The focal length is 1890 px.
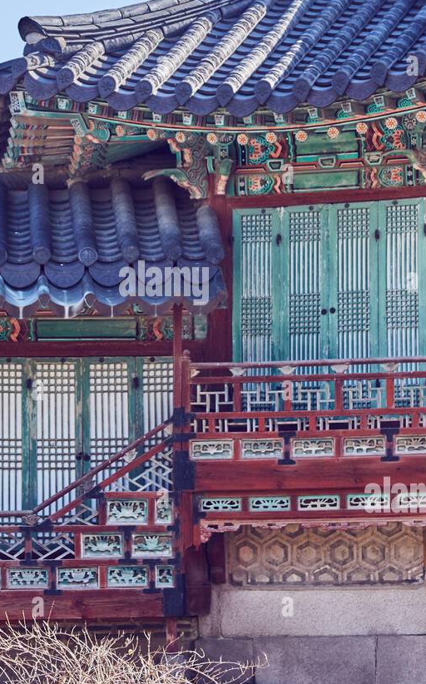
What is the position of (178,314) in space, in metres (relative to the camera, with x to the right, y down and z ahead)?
(-0.36, -0.28, 19.48)

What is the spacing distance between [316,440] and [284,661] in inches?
102

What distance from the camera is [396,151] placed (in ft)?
65.0

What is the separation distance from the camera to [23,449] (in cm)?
2067

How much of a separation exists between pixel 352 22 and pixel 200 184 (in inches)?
94.4

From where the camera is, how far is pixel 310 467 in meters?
18.6

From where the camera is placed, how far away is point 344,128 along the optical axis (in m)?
19.7

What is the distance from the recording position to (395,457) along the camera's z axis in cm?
1846

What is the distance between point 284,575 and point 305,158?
4.42m

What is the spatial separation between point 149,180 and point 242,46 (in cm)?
183

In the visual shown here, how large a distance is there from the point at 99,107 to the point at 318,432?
4004 mm

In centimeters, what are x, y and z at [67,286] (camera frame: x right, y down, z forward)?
(-149, -57, 1926)

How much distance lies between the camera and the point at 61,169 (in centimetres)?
2136

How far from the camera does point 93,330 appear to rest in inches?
819

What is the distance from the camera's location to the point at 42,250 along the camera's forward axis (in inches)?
762

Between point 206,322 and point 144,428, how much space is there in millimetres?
1392

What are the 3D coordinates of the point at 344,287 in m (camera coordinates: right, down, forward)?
(1.39, -0.58, 19.93)

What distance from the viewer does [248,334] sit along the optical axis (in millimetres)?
20111
